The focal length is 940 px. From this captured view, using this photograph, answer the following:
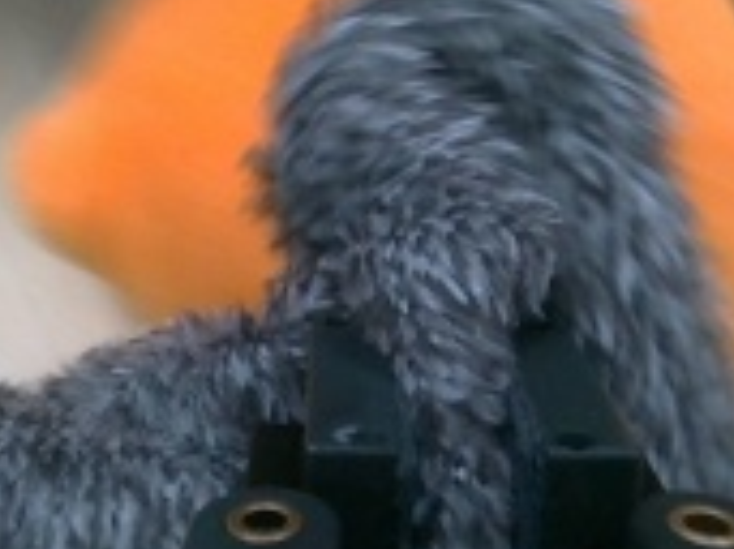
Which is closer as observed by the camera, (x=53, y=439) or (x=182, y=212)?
(x=53, y=439)

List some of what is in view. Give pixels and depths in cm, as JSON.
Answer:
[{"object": "grey fur", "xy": [439, 177], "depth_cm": 9.1}]

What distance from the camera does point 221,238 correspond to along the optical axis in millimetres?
111

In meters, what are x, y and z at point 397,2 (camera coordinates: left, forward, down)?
(-0.003, 0.101, -0.029)

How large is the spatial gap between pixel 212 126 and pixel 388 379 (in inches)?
2.05

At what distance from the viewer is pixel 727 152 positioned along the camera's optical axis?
0.13m

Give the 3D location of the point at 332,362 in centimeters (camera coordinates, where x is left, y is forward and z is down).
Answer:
(0.3, 8.5, 0.8)

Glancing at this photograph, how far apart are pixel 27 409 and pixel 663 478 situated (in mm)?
63

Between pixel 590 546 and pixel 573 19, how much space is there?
52 mm

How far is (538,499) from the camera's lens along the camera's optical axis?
0.07 m

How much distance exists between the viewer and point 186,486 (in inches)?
3.49

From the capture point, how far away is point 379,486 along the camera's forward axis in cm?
7.4

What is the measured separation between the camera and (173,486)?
0.09m

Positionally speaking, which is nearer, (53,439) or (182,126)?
(53,439)

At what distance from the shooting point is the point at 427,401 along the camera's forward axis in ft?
0.28

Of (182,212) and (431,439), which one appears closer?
(431,439)

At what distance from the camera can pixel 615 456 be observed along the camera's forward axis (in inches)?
2.86
